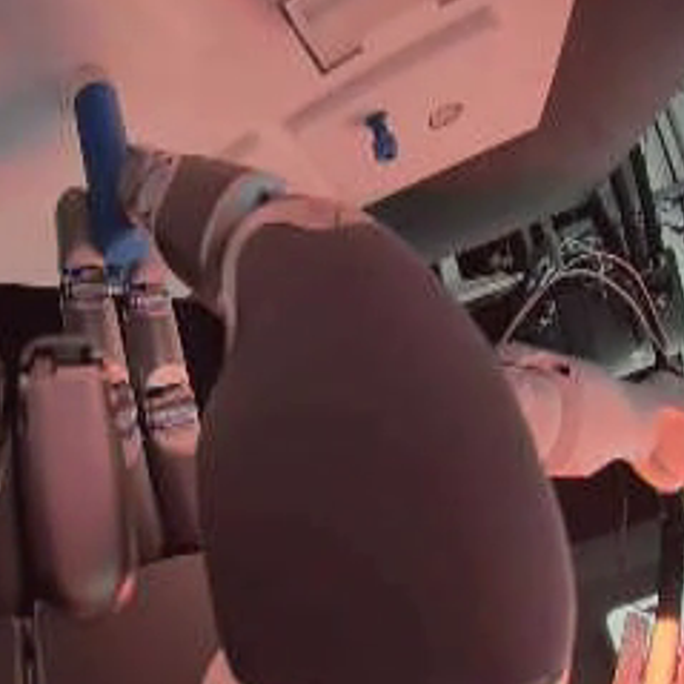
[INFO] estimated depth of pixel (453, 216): 470 mm.
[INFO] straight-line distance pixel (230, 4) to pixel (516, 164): 340 mm.
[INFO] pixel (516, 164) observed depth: 367 mm.
